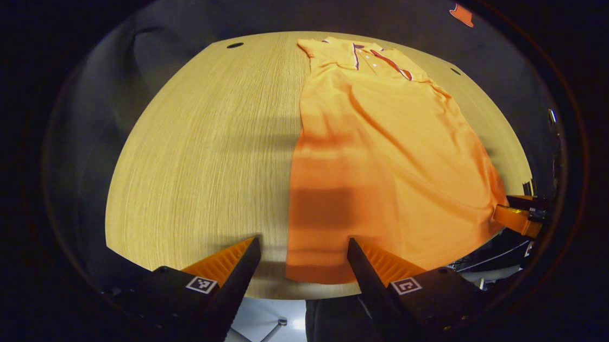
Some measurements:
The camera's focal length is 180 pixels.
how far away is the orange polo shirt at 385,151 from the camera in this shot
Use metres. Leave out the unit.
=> 0.186
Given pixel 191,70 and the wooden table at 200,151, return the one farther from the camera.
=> pixel 191,70
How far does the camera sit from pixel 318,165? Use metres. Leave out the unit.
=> 0.177
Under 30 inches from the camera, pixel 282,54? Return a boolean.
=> True
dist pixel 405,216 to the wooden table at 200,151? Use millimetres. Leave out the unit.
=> 244
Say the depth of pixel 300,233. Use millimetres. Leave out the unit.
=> 147
